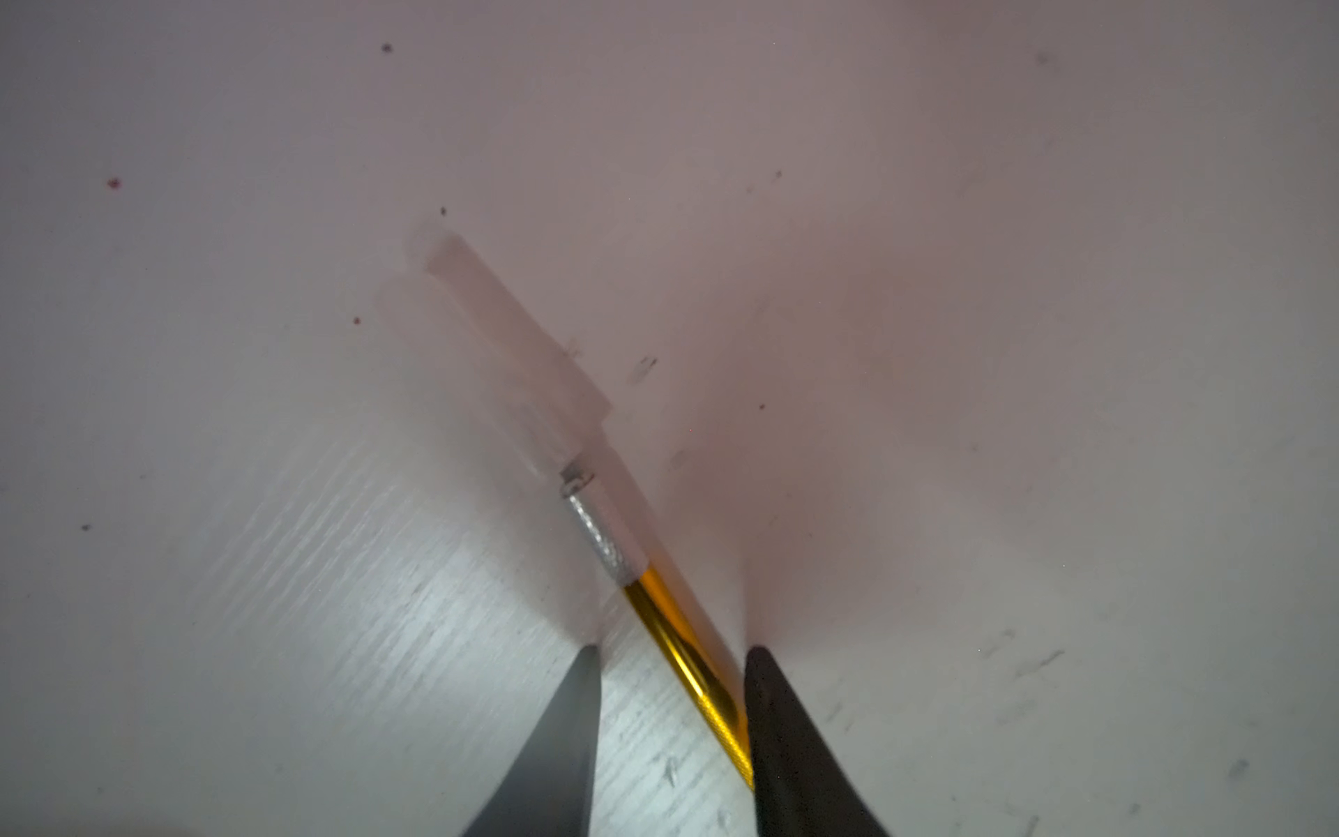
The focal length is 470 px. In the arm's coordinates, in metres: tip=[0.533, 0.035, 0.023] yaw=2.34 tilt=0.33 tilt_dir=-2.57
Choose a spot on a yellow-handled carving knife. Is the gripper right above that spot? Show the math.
Yellow-handled carving knife: at (656, 600)
Where the gripper would land: (670, 664)
Offset right in the image ≈ -0.002 m
Offset up in the image ≈ 0.013 m
Image right, in the arm's axes = (cos(yaw), sin(yaw)) = (cos(2.34), sin(2.34)) = (-0.696, 0.718)
Image up, in the arm's axes = (-sin(yaw), cos(yaw)) = (-0.718, -0.696)
Move = offset right · image right + offset up · image up = -0.002 · (-0.696, 0.718) + 0.013 · (-0.718, -0.696) = (-0.008, -0.010) m
Goal = tip + move = (0.533, 0.035) + (-0.008, -0.010) = (0.525, 0.025) m
Length of the move = √((-0.008)² + (-0.010)²) = 0.013 m
Lined up (within 0.02 m)? 0.013 < 0.02, so yes
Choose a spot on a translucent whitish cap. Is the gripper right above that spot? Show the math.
Translucent whitish cap: at (515, 340)
Where the gripper would land: (670, 664)
Offset right in the image ≈ -0.028 m
Offset up in the image ≈ 0.063 m
Image right, in the arm's axes = (cos(yaw), sin(yaw)) = (cos(2.34), sin(2.34)) = (-0.696, 0.718)
Image up, in the arm's axes = (-sin(yaw), cos(yaw)) = (-0.718, -0.696)
Move = offset right · image right + offset up · image up = -0.028 · (-0.696, 0.718) + 0.063 · (-0.718, -0.696) = (-0.026, -0.064) m
Goal = tip + move = (0.533, 0.035) + (-0.026, -0.064) = (0.507, -0.029) m
Length of the move = √((-0.026)² + (-0.064)²) = 0.069 m
Lined up (within 0.02 m)? 0.069 ≥ 0.02, so no
